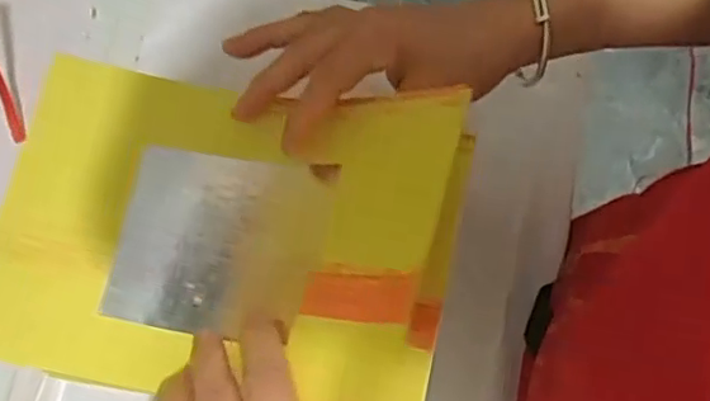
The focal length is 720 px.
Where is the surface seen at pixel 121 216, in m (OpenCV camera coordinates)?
(-0.117, 0.008, 0.360)

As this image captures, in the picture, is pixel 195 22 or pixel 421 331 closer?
pixel 421 331

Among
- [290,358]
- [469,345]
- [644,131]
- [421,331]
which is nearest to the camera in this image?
[290,358]

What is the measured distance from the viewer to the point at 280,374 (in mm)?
293

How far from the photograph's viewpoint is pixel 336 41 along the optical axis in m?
0.345

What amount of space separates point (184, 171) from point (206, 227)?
0.032 metres

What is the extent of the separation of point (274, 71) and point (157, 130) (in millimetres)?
70

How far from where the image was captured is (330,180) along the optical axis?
344 mm

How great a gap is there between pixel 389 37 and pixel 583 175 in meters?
1.182

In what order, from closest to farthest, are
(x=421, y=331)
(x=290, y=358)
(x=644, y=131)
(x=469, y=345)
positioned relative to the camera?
(x=290, y=358) → (x=421, y=331) → (x=469, y=345) → (x=644, y=131)

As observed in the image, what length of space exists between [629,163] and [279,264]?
122.0cm

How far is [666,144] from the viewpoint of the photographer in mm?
1409

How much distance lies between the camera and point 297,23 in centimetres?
36.7

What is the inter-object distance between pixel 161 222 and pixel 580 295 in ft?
0.695

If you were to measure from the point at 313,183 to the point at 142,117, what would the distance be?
0.098 m

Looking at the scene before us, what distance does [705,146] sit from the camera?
1419 mm

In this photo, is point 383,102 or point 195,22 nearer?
point 383,102

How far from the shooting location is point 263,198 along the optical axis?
35.4 centimetres

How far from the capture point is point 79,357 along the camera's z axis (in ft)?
1.124

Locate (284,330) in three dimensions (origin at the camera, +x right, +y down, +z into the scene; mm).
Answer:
(-31, 57, 314)

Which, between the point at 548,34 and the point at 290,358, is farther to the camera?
the point at 548,34

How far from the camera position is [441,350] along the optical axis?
42.5 cm

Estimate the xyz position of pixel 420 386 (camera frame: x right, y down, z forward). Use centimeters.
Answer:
(2.9, 8.1, 31.6)
